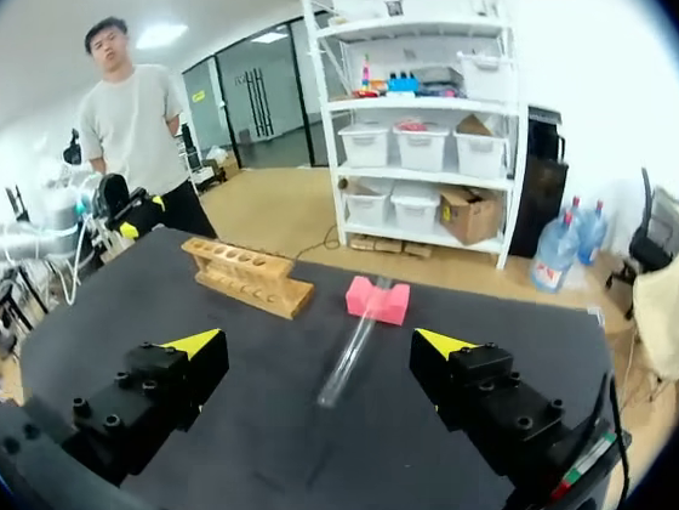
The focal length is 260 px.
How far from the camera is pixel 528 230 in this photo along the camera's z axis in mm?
1354

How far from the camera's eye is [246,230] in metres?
2.285

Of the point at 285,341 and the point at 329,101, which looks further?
the point at 329,101

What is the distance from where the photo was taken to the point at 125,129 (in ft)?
2.079

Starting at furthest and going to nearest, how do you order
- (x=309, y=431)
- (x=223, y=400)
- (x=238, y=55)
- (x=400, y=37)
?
(x=238, y=55), (x=400, y=37), (x=223, y=400), (x=309, y=431)

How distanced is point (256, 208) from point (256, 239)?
689mm

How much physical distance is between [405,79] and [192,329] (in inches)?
56.73

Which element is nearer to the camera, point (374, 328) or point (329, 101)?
point (374, 328)

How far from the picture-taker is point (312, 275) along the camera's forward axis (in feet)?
1.462

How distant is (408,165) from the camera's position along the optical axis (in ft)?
4.479

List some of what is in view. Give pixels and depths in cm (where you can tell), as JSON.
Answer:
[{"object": "rack", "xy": [247, 276]}, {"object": "pink block", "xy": [378, 299], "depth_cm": 35.0}, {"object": "test tube", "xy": [349, 356], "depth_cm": 30.5}]

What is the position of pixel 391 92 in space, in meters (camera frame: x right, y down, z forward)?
(0.293, -0.878, 1.179)

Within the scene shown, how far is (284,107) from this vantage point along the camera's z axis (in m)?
3.283

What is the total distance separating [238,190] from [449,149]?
9.272ft

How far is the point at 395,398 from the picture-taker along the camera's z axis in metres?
0.251

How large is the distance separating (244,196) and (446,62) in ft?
8.796

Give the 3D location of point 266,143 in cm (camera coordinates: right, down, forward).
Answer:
(-118.5, -180.5, 378.1)

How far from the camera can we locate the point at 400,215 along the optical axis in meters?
1.569
